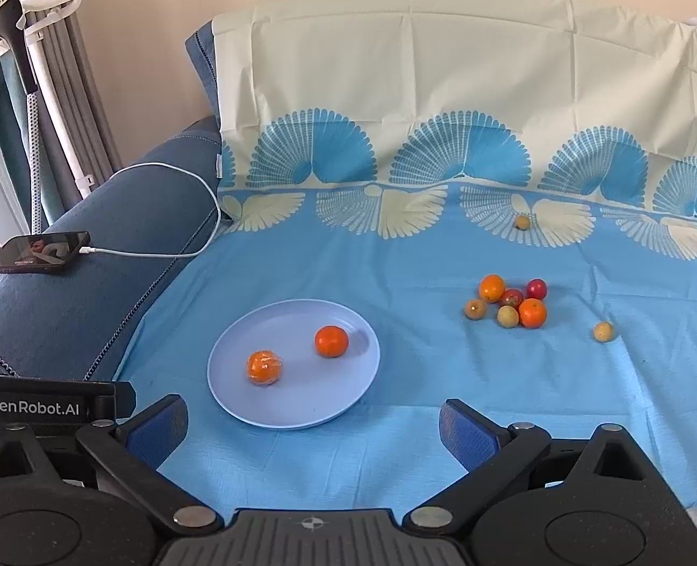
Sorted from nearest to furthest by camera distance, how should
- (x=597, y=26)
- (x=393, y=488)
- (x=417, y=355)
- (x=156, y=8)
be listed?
(x=393, y=488) → (x=417, y=355) → (x=597, y=26) → (x=156, y=8)

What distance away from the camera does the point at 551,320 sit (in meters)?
0.474

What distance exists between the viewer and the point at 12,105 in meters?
0.646

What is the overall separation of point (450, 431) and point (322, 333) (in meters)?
0.341

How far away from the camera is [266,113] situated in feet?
2.363

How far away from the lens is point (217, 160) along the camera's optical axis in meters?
0.750

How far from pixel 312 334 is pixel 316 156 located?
16.11 inches

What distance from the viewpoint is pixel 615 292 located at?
0.498m

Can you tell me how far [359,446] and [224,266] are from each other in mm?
390

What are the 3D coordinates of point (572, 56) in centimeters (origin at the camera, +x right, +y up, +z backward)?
(42.7, 42.8, -58.0)

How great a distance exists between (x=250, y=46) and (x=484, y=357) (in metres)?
0.681

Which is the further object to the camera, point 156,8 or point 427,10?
point 156,8

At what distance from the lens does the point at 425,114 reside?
0.686 meters

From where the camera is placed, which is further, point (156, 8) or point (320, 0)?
point (156, 8)

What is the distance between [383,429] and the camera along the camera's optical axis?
374 millimetres

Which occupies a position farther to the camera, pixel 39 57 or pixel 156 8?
pixel 156 8

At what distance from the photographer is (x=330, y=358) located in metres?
0.456

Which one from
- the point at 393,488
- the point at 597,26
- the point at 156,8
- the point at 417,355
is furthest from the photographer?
the point at 156,8

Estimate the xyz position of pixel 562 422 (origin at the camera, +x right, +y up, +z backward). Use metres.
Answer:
(0.223, -0.139, -0.356)

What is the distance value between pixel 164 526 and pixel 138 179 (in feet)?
2.194

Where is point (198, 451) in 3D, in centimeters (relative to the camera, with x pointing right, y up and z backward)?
(-15.1, -17.1, -36.3)

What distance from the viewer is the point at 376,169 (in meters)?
0.746

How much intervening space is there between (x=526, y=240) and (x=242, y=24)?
2.163 ft
